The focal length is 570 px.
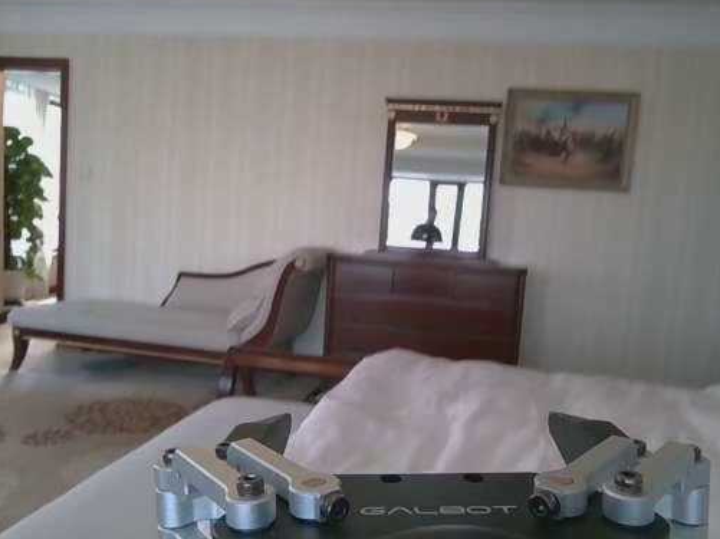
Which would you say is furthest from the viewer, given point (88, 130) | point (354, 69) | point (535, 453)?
point (88, 130)

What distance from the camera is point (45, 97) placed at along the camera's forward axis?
4428 mm

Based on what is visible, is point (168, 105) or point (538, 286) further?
point (168, 105)

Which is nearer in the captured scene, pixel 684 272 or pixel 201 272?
pixel 684 272

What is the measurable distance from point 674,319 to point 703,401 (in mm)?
2198

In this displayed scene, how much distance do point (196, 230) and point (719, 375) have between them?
3.513 metres

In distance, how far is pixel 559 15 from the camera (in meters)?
3.445

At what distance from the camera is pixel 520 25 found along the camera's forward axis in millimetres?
3503

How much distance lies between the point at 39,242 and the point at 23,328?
1.627 metres

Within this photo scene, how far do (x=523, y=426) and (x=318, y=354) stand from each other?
264.4cm

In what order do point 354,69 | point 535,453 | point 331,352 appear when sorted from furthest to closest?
point 354,69 > point 331,352 > point 535,453

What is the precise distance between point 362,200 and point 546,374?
2.290 meters

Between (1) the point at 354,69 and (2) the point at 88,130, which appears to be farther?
(2) the point at 88,130

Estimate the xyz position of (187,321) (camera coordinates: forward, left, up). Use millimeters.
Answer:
(3454, 1033, -313)

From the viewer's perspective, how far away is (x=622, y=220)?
3430mm

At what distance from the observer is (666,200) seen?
3.375m

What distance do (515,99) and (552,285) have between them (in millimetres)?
1181

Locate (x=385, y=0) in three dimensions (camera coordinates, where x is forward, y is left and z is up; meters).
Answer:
(3.578, -0.164, 1.668)

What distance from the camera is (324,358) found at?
73.18 inches

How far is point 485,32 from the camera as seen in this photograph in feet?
11.634

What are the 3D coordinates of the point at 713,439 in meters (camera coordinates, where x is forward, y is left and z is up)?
(1.147, -0.753, -0.361)

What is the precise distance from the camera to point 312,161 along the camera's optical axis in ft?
12.439

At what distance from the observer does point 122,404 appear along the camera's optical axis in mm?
2967
